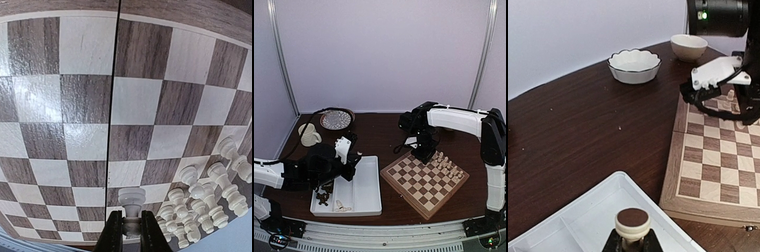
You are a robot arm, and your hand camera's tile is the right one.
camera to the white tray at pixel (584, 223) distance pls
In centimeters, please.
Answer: 24.9 cm
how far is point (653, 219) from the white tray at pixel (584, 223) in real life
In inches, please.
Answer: 3.8 in
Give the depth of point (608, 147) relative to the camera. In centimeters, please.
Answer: 35.4 cm
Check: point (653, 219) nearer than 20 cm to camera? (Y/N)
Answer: N
